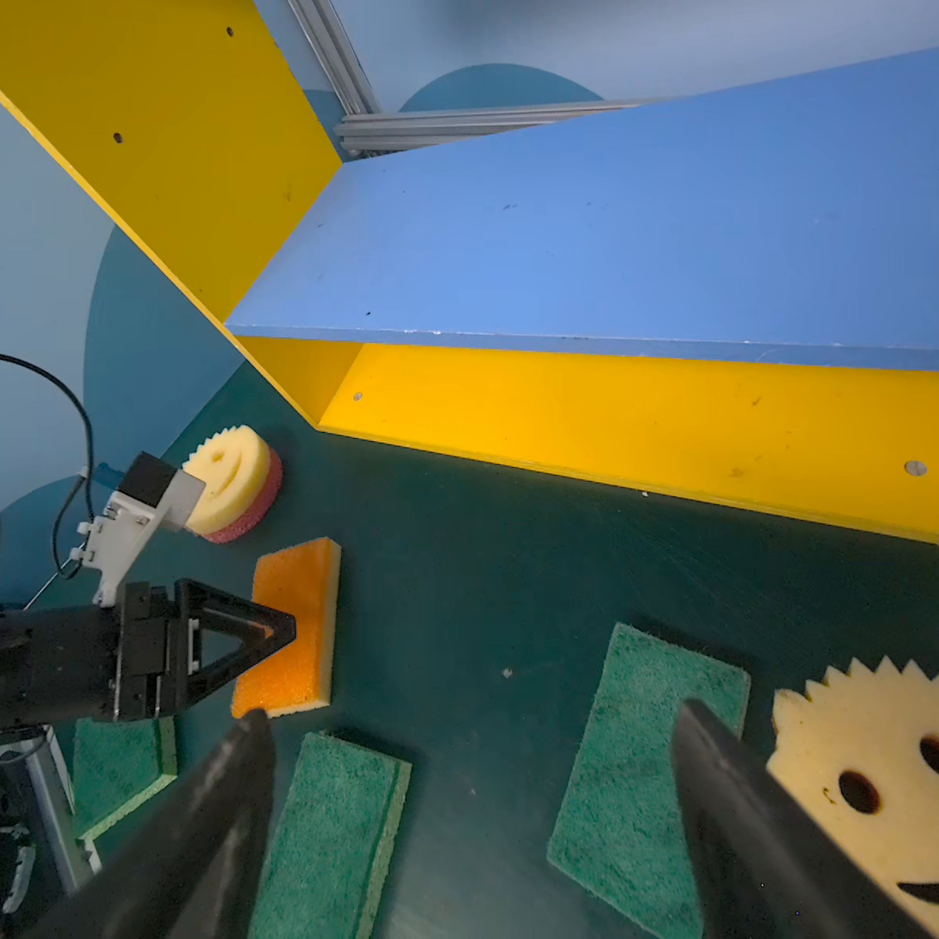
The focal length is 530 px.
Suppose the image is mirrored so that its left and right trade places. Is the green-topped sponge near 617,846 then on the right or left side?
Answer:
left
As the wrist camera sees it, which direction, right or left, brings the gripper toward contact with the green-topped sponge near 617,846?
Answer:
right
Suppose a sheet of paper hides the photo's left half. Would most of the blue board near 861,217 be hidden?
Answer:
no
